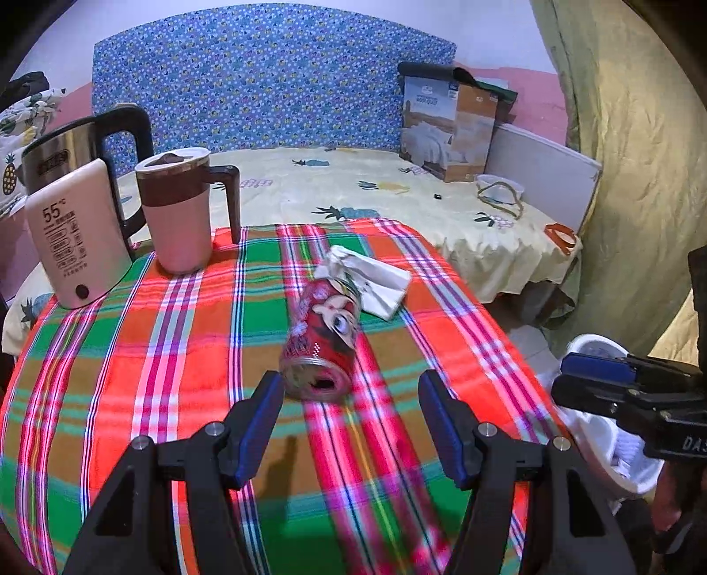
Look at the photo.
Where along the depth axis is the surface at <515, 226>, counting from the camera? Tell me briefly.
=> I'd estimate 73.4 centimeters.
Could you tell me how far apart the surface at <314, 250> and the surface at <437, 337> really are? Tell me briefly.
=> Estimated: 18.1 centimeters.
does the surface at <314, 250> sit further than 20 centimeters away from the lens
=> yes
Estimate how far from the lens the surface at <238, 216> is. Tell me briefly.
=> 27.2 centimeters from the camera.
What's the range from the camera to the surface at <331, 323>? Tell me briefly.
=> Maybe 17.6 centimeters.
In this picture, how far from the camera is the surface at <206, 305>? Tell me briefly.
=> 24.0 centimeters.
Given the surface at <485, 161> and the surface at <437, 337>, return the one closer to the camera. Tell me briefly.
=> Looks like the surface at <437, 337>.
